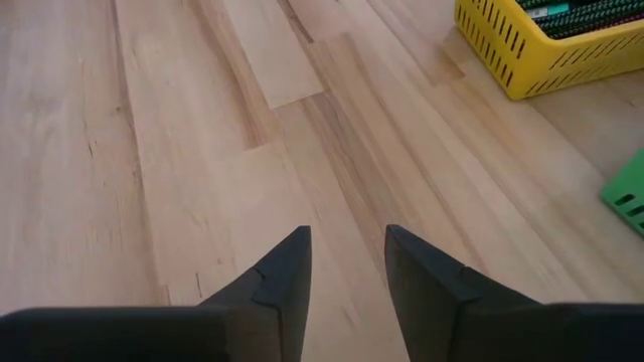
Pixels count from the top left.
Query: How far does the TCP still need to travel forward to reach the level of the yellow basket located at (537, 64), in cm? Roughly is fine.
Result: roughly 10 centimetres
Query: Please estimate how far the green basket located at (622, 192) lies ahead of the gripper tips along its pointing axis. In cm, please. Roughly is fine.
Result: roughly 5 centimetres
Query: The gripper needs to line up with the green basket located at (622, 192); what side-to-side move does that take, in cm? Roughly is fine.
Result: right by 14 centimetres
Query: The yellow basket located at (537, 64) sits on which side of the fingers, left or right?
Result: right
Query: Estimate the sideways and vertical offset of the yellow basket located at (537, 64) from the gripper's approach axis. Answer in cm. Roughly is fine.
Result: right by 11 centimetres, then up by 5 centimetres
